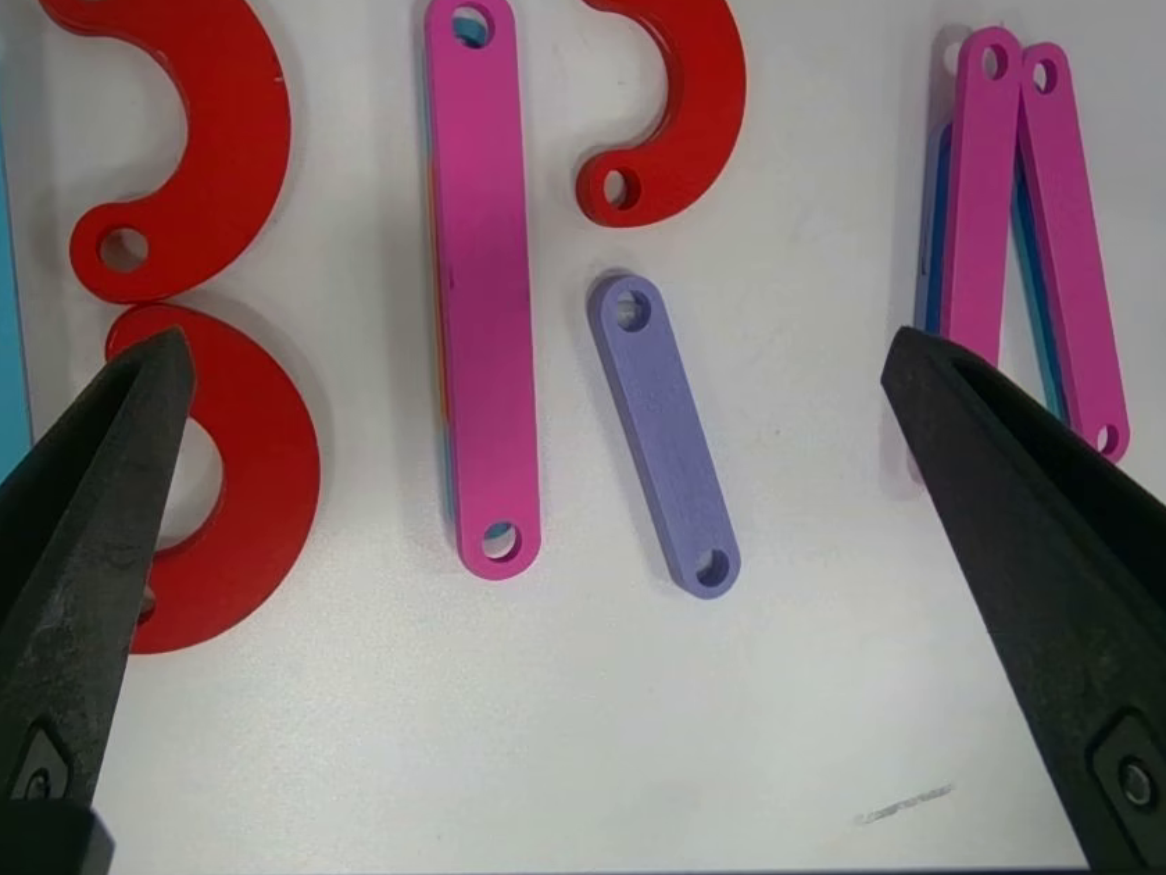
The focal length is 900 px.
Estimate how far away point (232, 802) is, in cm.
20.0
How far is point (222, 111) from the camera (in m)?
0.176
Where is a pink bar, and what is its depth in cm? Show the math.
Pixel: (475, 90)
Endpoints: (439, 283), (529, 278)
Size in pixels = sqrt((529 - 439)^2 + (283 - 278)^2) = 90 px
True size ≈ 2.1 cm
Depth = focal length * true size / size in pixels = 900 * 2.1 / 90 = 21.0 cm
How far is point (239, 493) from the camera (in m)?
0.186
